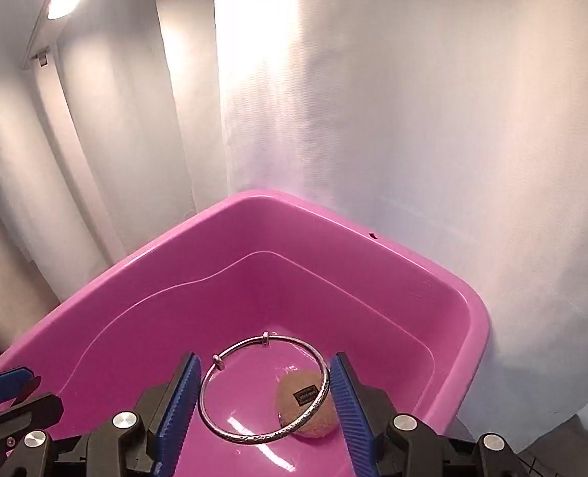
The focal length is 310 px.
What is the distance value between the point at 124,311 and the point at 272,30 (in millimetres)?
256

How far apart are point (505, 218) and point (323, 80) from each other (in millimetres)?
149

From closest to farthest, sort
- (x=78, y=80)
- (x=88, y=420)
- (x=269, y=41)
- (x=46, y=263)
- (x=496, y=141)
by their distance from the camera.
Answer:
1. (x=496, y=141)
2. (x=269, y=41)
3. (x=88, y=420)
4. (x=78, y=80)
5. (x=46, y=263)

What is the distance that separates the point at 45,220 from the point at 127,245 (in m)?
0.147

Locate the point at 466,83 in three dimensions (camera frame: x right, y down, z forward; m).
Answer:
(0.122, -0.114, 0.177)

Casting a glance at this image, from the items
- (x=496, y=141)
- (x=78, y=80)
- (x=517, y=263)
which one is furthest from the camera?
(x=78, y=80)

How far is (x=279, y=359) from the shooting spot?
1.165 ft

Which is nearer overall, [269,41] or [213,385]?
[269,41]

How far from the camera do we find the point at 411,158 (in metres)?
0.241

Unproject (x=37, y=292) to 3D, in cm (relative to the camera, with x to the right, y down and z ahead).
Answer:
(-41.4, 7.0, 37.6)

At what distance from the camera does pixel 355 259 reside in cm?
25.5

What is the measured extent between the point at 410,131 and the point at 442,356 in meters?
0.172

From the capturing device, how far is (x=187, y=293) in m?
0.286

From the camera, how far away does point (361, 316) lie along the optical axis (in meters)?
0.274

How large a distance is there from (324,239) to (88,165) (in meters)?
0.317

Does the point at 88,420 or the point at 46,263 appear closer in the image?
the point at 88,420

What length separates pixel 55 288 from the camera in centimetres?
34.6

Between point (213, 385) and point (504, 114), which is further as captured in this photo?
point (213, 385)

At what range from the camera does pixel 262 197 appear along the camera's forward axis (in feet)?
0.967

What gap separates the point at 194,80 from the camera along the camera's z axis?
293mm

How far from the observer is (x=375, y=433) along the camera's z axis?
0.216 feet

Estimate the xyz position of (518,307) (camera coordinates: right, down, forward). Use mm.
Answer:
(138, 34, 151)

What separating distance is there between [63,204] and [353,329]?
39.6 centimetres
